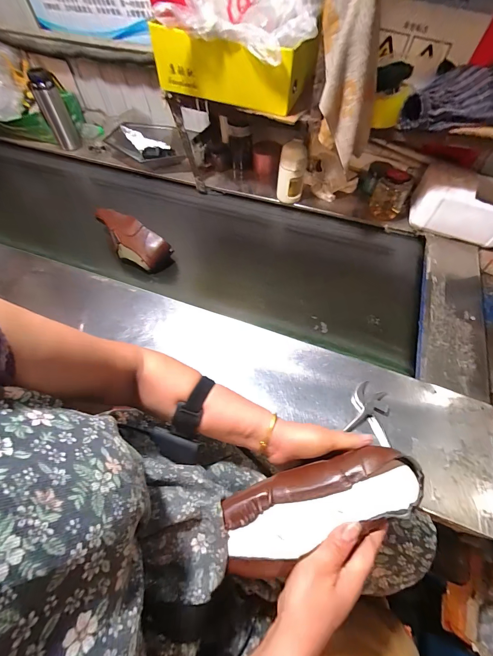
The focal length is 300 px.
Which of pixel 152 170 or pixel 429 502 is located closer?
pixel 429 502

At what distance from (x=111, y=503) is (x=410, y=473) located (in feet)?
1.01

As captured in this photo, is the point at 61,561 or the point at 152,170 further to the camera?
the point at 152,170

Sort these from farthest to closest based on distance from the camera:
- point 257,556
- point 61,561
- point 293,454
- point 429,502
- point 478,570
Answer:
point 478,570
point 429,502
point 293,454
point 257,556
point 61,561

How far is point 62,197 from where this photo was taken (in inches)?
43.66

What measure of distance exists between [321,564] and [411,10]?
3.571 feet

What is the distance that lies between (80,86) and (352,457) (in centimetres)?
145.5

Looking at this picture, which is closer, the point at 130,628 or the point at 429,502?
the point at 130,628

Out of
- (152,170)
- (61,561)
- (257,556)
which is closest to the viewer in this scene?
(61,561)

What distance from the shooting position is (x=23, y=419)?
0.21 meters

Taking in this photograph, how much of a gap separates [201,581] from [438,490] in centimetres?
39.4

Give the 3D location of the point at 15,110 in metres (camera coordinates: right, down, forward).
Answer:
(-0.792, -0.748, 1.021)

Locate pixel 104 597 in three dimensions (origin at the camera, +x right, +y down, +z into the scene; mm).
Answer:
(-96, 183, 202)

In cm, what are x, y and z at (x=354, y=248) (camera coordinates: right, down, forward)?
(30.6, -22.6, 84.6)

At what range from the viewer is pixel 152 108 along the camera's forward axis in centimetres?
107.7

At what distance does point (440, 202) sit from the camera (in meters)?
0.78

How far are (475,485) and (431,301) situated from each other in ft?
1.30

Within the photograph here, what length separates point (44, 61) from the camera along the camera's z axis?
1042 mm

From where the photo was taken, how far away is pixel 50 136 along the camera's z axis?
1.06 meters

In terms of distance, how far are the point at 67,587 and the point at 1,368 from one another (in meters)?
0.15

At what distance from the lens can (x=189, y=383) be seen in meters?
0.39

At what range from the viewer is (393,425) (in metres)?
0.55

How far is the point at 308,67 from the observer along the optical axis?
64.8 cm
